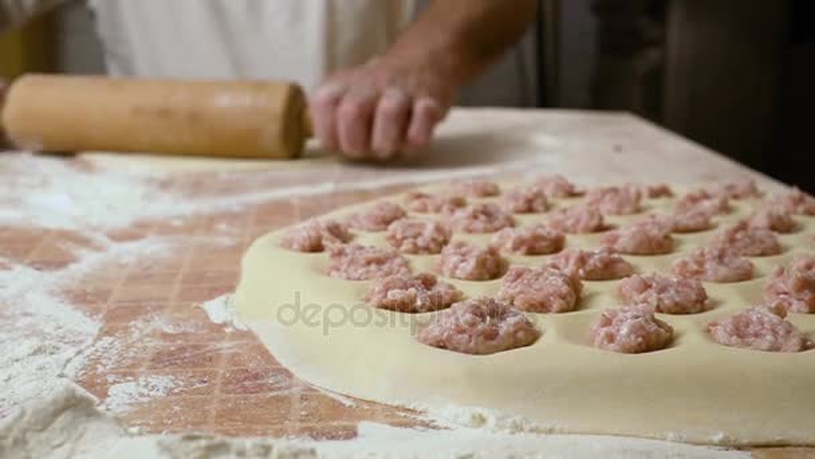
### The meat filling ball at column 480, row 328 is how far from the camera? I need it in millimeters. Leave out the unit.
358

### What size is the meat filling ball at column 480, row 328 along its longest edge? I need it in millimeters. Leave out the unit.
30

